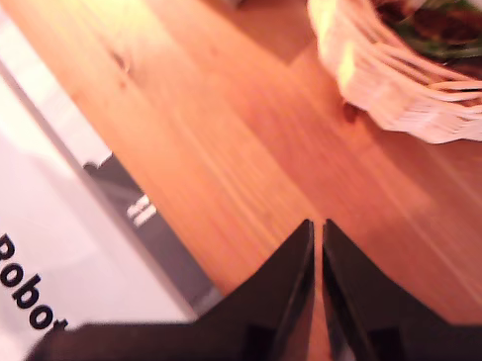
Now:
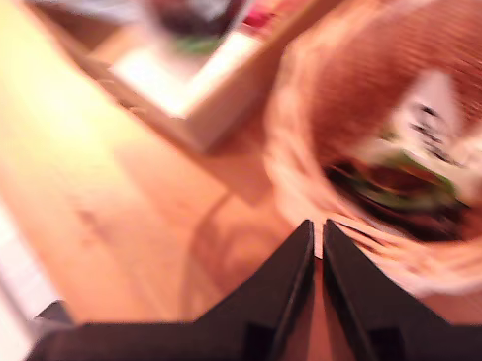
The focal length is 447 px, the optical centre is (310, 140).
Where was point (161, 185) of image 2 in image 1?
[193, 30]
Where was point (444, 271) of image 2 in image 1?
out of view
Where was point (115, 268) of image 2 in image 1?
[151, 110]
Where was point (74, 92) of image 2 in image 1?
out of view
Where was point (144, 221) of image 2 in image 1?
[178, 65]
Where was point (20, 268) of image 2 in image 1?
[57, 106]
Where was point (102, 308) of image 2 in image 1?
[141, 146]
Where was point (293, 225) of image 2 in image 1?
[328, 77]
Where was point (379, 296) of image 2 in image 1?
on the gripper
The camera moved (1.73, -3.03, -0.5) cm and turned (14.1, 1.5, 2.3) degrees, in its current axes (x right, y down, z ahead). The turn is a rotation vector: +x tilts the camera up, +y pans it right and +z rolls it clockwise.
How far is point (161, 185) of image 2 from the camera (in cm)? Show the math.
In image 1: (193, 30)
Lens distortion: small
Corrected for the turn = (193, 30) rotated by (-14.1, -1.5, -2.3) degrees = (182, 147)
Parallax in y = 147 − 185 = -38 px
Pixels from centre = 147 − 140 = 7 px
Depth = (focal length × move down − pixels from centre × move ahead) / parallax = (447 × (-3.03) − 7 × (-0.5)) / (-38) = (-1354.41 − (-3.5)) / (-38) = -1350.91 / (-38) = 35.6 cm
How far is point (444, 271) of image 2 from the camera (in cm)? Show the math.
In image 1: out of view, so can't triangulate
Depth by eye ≈ 21.2 cm
